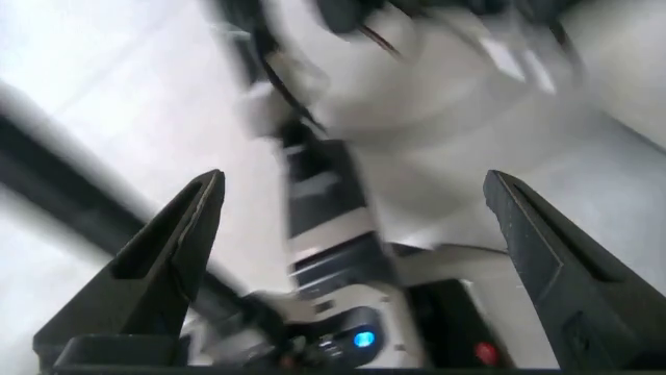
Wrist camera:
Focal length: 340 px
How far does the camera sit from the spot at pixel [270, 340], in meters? Approximately 0.432 meters.
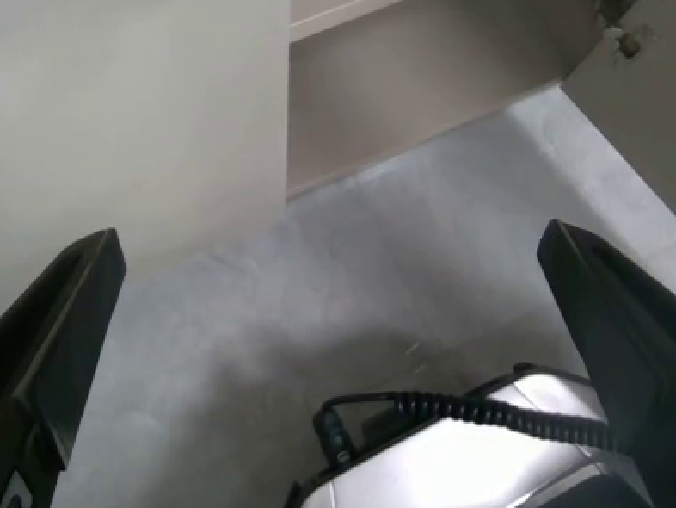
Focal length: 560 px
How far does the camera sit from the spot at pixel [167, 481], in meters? Approximately 0.628 meters.
